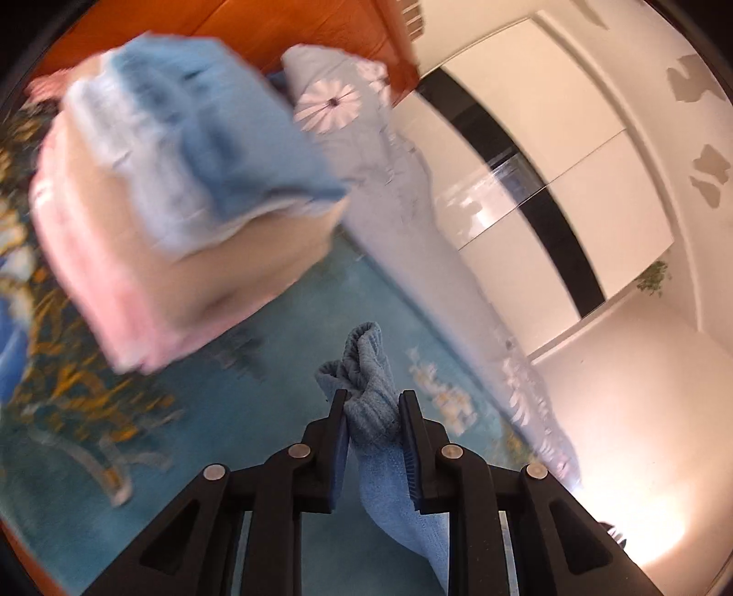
Prompt: farther from camera: point (412, 278) or point (586, 422)? Tell me briefly.
Response: Looks like point (586, 422).

Prompt: How far is it from point (586, 422) over to point (491, 190)? Answer in metres. Tell me briefly.
Response: Looks like 2.13m.

Prompt: I want to know how far point (543, 208) is from the camera. Answer in metres. Tell me briefly.
Response: About 1.46m from the camera.

Prompt: what is distance of point (450, 495) to the camera
Answer in metres. Tell me briefly.
Response: The camera is 0.06m from point (450, 495).

Prompt: From the camera, how far is point (491, 190)? Answer in metres. Tell me briefly.
Response: Estimated at 1.50m.

Prompt: From where this photo was taken, how far away is point (544, 189)? Answer in metres. Tell me briefly.
Response: About 1.40m.

Prompt: Where along the depth axis is point (483, 236), counting from the camera? Answer in metres. Tell me briefly.
Response: Estimated at 1.65m.

Prompt: How far is point (483, 236) from point (450, 495)? Answer in metres. Tell me briefly.
Response: roughly 1.83m

